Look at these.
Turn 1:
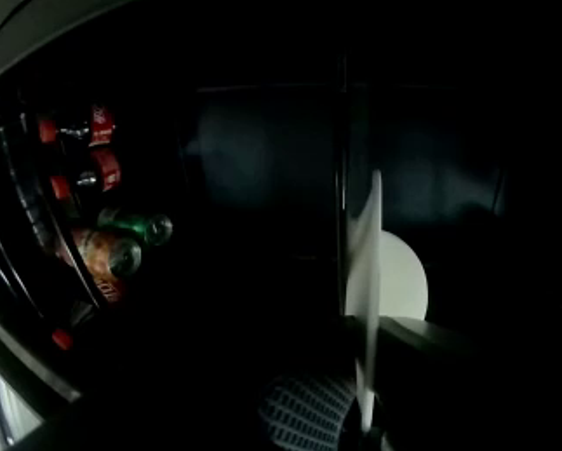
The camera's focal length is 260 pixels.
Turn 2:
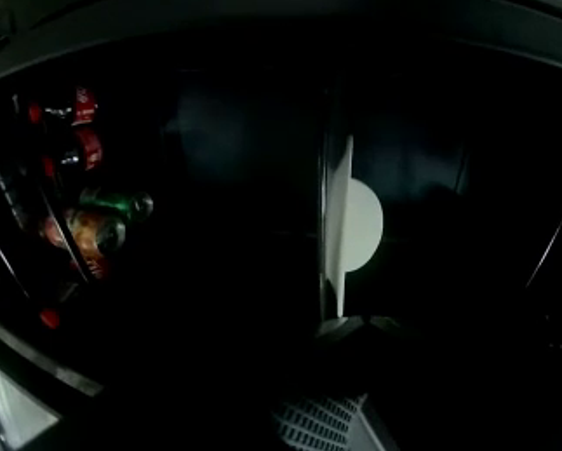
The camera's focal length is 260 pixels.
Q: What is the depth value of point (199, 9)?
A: Approximately 5.4 centimeters.
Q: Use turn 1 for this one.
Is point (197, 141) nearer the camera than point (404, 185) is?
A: no
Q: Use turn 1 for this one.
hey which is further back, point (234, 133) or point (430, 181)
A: Point (234, 133) is the more distant one.
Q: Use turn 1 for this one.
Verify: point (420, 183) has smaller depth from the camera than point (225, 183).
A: yes
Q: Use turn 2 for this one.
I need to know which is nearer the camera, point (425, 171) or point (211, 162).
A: Looks like point (425, 171).
